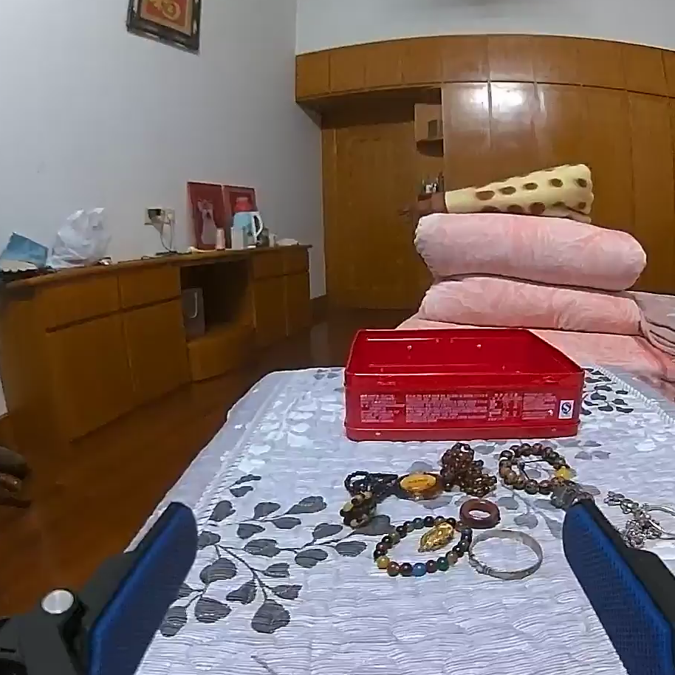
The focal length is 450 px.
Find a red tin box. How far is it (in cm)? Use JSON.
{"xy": [443, 382], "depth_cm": 43.3}
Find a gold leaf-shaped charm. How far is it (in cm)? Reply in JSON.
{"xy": [439, 536], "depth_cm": 29.1}
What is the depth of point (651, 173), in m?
2.917
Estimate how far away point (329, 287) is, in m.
4.486
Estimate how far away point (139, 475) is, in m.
1.328
